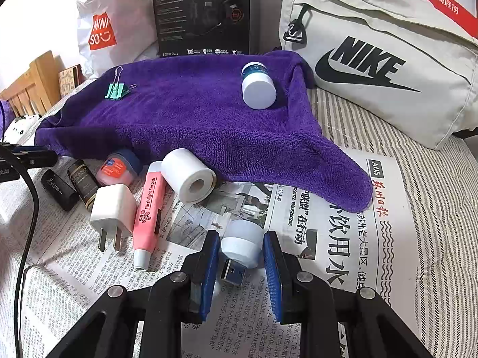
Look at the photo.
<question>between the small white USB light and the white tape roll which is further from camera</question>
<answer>It's the white tape roll.</answer>
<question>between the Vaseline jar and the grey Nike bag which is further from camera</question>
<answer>It's the grey Nike bag.</answer>
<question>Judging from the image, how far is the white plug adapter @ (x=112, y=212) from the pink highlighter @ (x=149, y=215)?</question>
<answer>2.5 centimetres or so.</answer>
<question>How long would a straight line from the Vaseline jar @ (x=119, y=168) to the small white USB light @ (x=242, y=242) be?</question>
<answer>Roughly 11.4 centimetres in a straight line.</answer>
